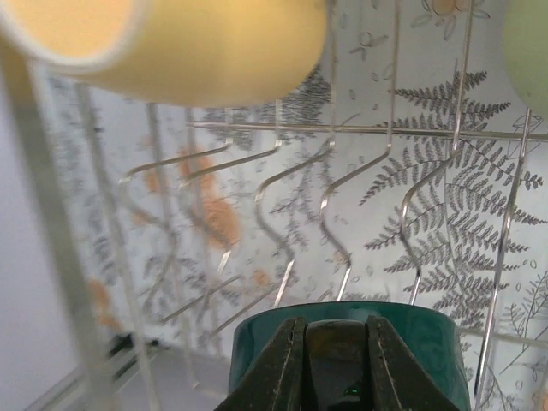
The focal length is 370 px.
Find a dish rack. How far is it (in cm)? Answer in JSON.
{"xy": [450, 133], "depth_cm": 19.9}
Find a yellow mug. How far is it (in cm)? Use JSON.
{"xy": [196, 53], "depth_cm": 10.6}
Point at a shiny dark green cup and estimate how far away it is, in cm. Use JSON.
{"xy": [425, 329], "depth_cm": 11.6}
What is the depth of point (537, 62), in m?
0.112
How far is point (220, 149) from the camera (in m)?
0.245
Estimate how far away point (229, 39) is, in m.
0.112
